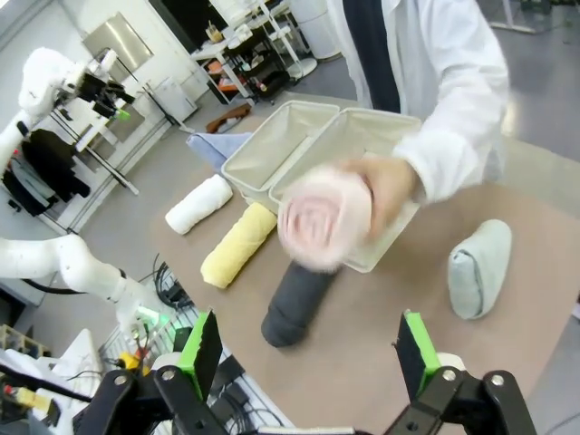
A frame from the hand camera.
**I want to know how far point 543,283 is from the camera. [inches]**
16.8 in

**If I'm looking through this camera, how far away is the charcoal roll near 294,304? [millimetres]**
573 mm

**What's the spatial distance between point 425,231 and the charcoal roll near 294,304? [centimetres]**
28.4 cm

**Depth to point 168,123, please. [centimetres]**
413.8 cm

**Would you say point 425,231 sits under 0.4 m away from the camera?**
no

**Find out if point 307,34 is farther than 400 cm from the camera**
no

